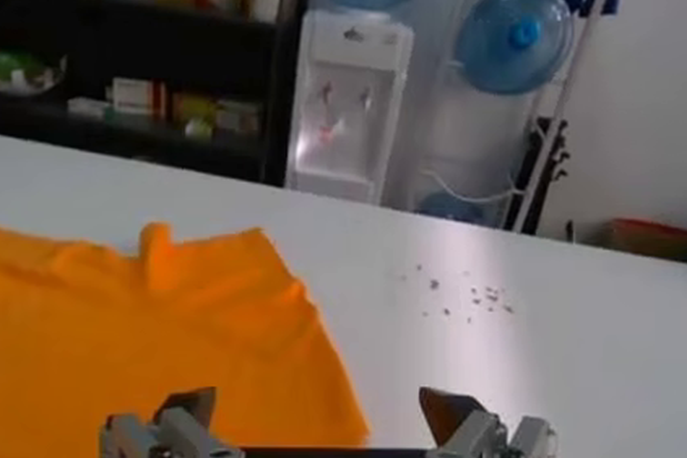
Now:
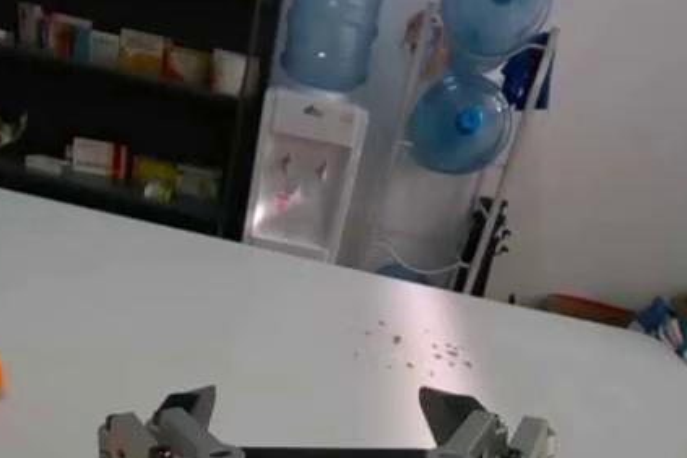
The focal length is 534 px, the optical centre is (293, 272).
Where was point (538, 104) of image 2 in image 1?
[605, 9]
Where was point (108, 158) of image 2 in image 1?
[147, 97]
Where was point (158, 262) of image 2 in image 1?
[192, 212]
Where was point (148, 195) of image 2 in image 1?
[189, 133]
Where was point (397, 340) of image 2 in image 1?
[434, 285]
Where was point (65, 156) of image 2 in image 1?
[106, 98]
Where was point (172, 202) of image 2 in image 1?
[214, 138]
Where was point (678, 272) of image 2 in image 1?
out of view
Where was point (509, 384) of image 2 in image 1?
[553, 329]
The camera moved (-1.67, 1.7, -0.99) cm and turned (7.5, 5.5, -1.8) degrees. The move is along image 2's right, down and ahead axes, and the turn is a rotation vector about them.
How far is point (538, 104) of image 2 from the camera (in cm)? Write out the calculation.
Same point in image 1: (605, 9)
Lens distortion: small
Corrected for the turn = (605, 9) rotated by (-7.5, -5.5, 1.8) degrees = (532, 109)
Parallax in x = 532 - 538 = -6 px, too small to triangulate
Depth by eye ≈ 146.3 cm
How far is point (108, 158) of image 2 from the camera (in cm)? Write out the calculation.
Same point in image 1: (147, 97)
Lens distortion: small
Corrected for the turn = (147, 97) rotated by (-7.5, -5.5, 1.8) degrees = (101, 162)
Parallax in x = 101 - 108 = -7 px, too small to triangulate
Depth by eye ≈ 186.9 cm
